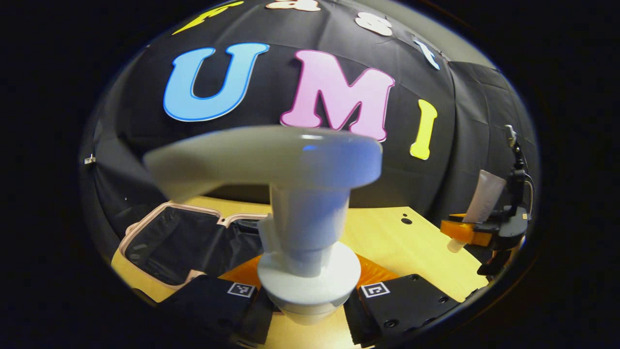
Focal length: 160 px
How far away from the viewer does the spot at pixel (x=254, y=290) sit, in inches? 2.5
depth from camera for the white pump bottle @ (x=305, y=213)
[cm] 5.7
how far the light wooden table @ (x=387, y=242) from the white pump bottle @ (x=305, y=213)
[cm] 49.8
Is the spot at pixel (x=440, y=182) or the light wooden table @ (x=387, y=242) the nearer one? light wooden table @ (x=387, y=242)
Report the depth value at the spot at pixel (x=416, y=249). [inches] 15.1
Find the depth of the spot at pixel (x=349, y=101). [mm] 415
